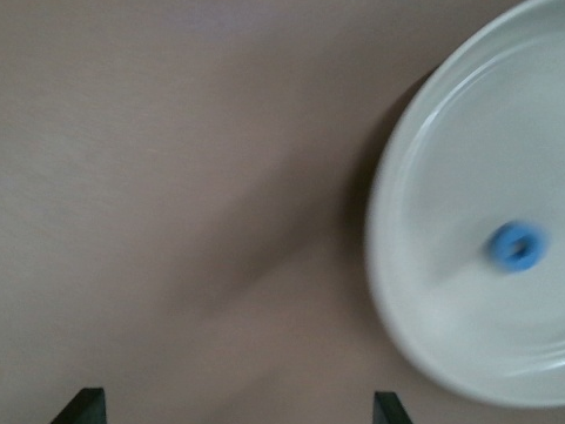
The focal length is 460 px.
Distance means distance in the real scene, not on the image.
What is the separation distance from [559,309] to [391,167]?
0.13 m

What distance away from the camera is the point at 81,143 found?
0.686 feet

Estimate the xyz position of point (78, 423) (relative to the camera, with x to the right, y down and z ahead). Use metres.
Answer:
(-0.058, 0.060, 0.124)

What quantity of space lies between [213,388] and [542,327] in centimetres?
18.0

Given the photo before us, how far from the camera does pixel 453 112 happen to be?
0.21 m

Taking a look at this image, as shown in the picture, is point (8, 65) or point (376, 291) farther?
point (376, 291)

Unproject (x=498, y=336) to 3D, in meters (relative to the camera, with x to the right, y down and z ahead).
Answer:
(0.114, 0.066, 0.238)

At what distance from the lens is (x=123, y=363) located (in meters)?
0.24

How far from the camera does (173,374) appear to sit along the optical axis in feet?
0.78

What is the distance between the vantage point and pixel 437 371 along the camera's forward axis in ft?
0.73

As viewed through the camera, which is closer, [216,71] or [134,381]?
[216,71]

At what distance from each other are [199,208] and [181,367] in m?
0.09

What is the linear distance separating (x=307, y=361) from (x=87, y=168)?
0.488 feet

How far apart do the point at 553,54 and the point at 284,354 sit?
19.1cm

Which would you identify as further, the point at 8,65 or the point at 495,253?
the point at 495,253

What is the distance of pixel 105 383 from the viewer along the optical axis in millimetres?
238

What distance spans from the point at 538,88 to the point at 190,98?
159mm

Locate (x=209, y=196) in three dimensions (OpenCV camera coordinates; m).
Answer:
(-0.035, -0.007, 0.219)

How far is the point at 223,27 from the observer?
20.2cm

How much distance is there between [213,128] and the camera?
21.2cm

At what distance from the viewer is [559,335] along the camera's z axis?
24.1cm
